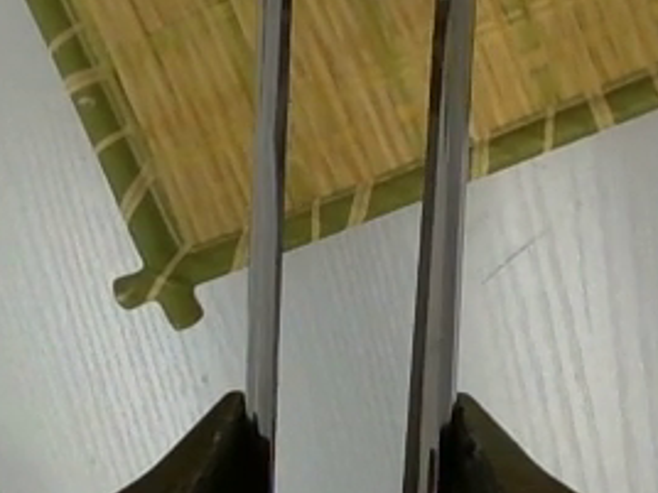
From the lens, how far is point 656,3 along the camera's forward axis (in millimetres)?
237

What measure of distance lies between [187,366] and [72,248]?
0.048 meters

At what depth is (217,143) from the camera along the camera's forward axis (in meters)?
0.255

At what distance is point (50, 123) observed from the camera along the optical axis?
10.65 inches

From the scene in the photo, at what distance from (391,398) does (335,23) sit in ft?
0.355

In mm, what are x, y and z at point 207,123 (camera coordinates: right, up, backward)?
(-32, 32, -255)

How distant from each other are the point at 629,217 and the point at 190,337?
0.425ft

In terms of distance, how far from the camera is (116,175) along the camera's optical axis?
25.2cm

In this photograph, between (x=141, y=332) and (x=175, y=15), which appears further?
(x=141, y=332)

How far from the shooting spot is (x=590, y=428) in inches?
10.90

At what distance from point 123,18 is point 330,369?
11.3cm

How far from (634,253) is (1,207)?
0.589ft

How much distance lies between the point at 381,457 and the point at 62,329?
10.2cm

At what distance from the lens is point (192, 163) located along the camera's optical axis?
25.5cm

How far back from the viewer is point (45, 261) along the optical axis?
0.922ft

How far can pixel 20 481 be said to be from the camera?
301 mm

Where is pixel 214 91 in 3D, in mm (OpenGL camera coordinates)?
(-30, 40, -254)

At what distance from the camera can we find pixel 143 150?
25.4 centimetres

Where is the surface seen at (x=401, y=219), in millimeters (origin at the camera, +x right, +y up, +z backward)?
(20, 7, -267)
